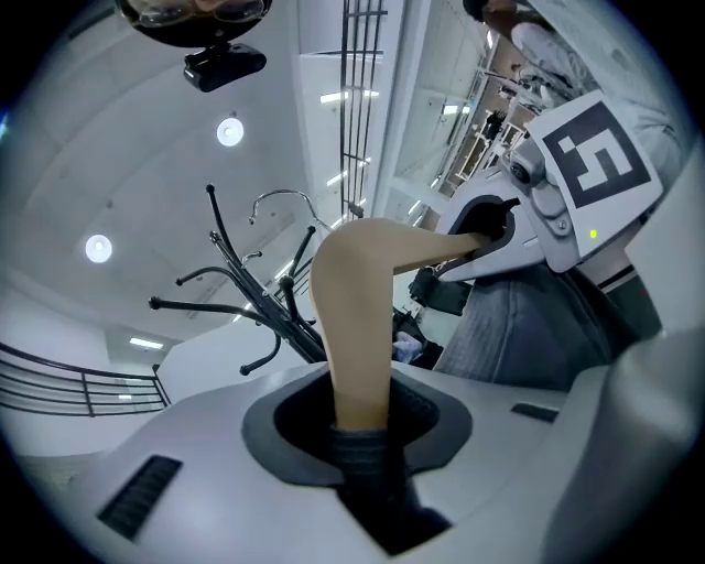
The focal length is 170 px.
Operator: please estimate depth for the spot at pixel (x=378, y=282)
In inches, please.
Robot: I'd estimate 4.1 inches.
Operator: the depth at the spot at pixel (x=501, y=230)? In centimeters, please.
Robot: I'd estimate 13.9 centimeters.
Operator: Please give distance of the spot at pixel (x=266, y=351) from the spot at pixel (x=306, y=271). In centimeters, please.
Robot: Straight line: 276.8 centimeters.
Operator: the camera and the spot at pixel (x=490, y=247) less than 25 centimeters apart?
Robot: yes
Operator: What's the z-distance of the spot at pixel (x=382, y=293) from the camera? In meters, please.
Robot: 0.103 meters or so.
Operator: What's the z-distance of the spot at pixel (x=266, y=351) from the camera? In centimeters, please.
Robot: 211.8 centimeters from the camera.
